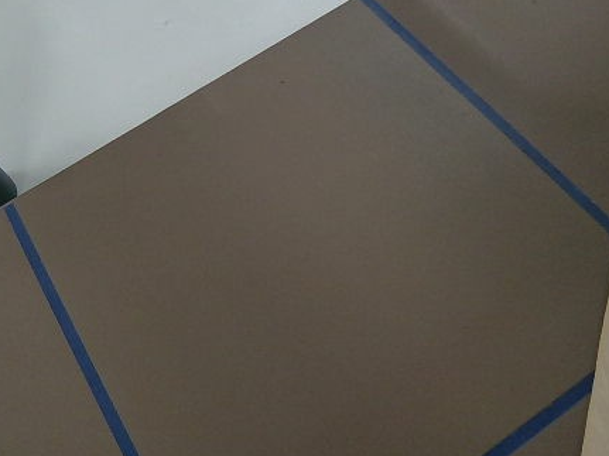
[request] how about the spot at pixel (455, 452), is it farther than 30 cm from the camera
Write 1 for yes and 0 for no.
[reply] 1
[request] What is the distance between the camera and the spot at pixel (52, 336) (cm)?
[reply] About 52.8 cm.
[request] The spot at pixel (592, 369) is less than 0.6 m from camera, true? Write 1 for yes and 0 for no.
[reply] 1
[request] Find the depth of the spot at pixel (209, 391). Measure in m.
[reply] About 0.502 m.
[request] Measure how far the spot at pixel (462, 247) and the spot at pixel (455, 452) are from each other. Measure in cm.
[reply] About 15.5 cm.
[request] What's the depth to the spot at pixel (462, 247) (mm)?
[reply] About 536 mm.
